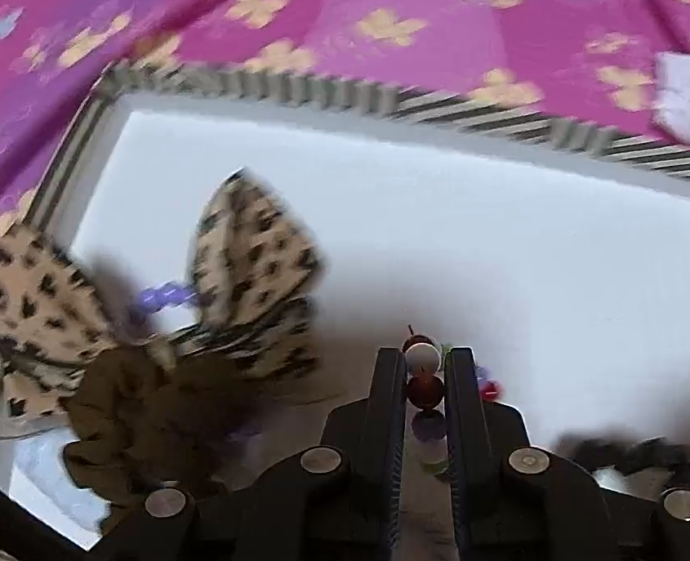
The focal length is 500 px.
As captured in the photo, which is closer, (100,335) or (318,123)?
(100,335)

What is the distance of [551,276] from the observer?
21.0 cm

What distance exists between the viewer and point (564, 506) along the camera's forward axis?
2.61 inches

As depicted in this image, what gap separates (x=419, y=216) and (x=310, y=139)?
0.066 m

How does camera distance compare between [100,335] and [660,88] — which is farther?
[660,88]

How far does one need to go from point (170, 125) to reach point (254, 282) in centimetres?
11.4

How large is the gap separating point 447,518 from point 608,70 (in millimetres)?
279

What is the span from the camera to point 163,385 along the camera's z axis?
0.146 metres

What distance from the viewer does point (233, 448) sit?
7.15 inches

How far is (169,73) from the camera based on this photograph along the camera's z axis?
21.8 centimetres

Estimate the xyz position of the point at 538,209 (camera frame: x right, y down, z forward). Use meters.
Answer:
(0.091, -0.033, 0.223)

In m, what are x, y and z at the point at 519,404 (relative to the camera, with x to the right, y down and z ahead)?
(0.068, 0.051, 0.188)

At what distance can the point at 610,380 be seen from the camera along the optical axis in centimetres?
19.1

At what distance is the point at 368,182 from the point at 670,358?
164 millimetres

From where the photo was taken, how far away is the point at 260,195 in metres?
0.181

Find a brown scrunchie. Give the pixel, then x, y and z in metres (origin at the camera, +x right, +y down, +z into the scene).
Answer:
(142, 414), at (-0.060, 0.040, 0.136)

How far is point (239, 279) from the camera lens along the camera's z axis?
0.177 m

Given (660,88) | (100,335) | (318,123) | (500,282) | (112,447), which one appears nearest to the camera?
(112,447)

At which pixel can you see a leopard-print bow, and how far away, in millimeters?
[256, 259], 184 millimeters
